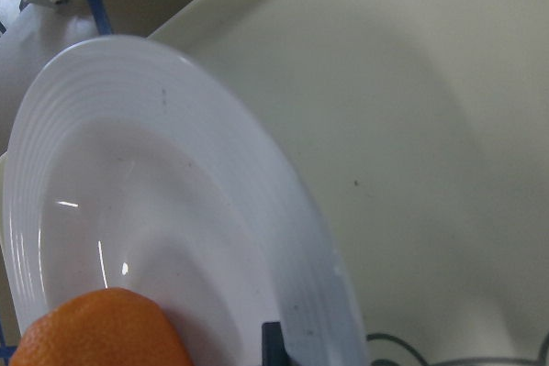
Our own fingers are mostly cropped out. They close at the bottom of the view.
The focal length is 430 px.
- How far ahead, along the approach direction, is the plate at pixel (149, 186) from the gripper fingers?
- ~3.0 cm
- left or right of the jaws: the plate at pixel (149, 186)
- left
